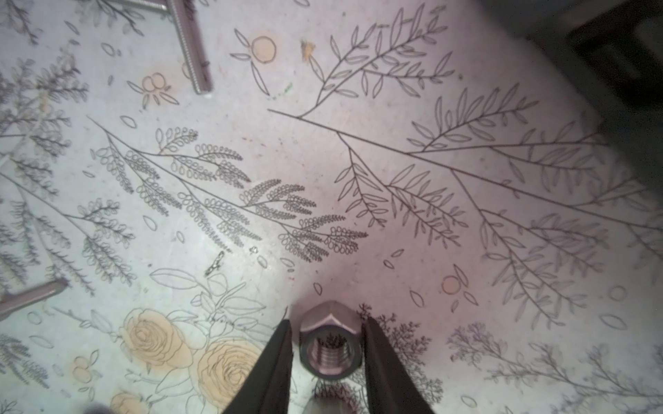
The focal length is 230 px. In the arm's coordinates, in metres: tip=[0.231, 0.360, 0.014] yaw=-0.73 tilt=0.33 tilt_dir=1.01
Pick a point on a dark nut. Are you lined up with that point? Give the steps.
Dark nut: at (330, 329)
Going straight down, the gripper lands at: (329, 329)
Gap right in the picture ≈ 0.001 m
Gap up in the picture ≈ 0.006 m
Picture right, in the arm's axes = (cos(yaw), sin(yaw)) = (cos(-0.73), sin(-0.73)) = (0.745, -0.667)
Picture up, in the arm's axes = (-sin(yaw), cos(yaw)) = (0.667, 0.745)
Move = gap right × picture right + gap up × picture up = 0.001 × (0.745, -0.667) + 0.006 × (0.667, 0.745) = (0.005, 0.004) m
New position = tip + move = (0.231, 0.360) + (0.005, 0.004) = (0.236, 0.364) m
Length of the move = √(0.005² + 0.004²) = 0.006 m
Lined up (within 0.02 m)? 0.006 < 0.02, so yes
